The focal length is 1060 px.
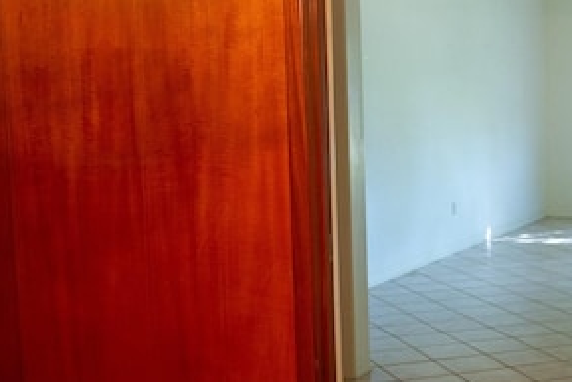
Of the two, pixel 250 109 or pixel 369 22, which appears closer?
pixel 250 109

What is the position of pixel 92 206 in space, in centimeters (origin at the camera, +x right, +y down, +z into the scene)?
(-68, 6, 374)

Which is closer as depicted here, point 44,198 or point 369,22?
point 44,198

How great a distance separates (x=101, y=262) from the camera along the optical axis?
3745mm

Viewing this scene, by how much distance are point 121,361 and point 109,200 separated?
57 cm

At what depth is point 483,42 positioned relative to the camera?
10.0 m

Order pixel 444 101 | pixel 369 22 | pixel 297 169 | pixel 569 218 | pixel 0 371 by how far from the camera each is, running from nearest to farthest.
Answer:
pixel 297 169
pixel 0 371
pixel 369 22
pixel 444 101
pixel 569 218

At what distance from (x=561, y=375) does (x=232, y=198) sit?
258cm

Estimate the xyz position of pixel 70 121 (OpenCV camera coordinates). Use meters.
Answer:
(-0.76, -0.24, 3.75)

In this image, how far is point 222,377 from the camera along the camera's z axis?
3568 mm

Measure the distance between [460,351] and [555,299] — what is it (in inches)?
59.6

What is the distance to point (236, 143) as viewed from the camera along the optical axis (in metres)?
3.45

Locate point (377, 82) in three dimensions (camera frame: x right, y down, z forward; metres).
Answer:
(0.69, -0.82, 7.94)

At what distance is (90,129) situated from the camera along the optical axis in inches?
146

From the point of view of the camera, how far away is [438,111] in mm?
9028

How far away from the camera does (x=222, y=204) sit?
349 centimetres

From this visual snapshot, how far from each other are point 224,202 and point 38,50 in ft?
2.99

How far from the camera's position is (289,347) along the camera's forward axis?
3437mm

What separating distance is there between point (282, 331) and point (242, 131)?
2.18 ft

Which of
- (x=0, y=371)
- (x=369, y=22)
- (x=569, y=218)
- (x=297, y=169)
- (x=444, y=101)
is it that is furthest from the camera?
(x=569, y=218)

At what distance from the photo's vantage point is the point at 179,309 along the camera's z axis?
142 inches

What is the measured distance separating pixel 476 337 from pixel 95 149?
3.19m

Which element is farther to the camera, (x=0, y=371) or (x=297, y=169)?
(x=0, y=371)
